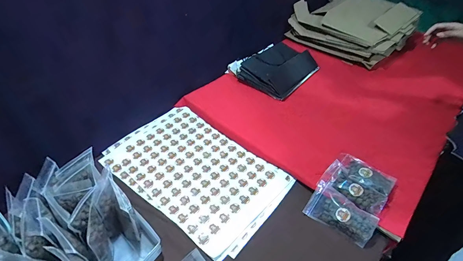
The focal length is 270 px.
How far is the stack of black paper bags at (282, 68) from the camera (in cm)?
112.5
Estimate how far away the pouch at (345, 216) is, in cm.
69.3
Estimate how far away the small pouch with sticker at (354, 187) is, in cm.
73.1
